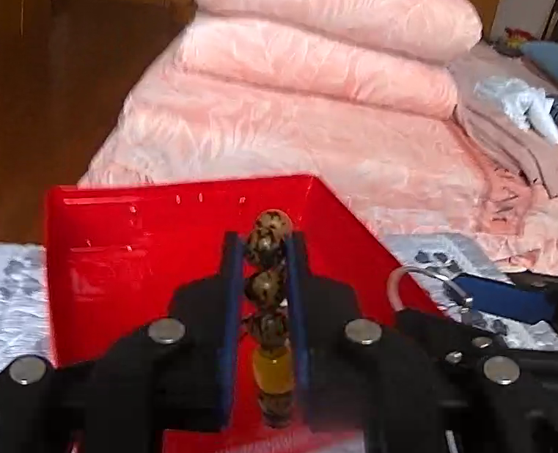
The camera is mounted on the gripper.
pixel (43, 30) depth value:
2297 mm.
pixel (436, 374) depth value:
72 mm.
pixel (326, 230) depth value:
415 mm.
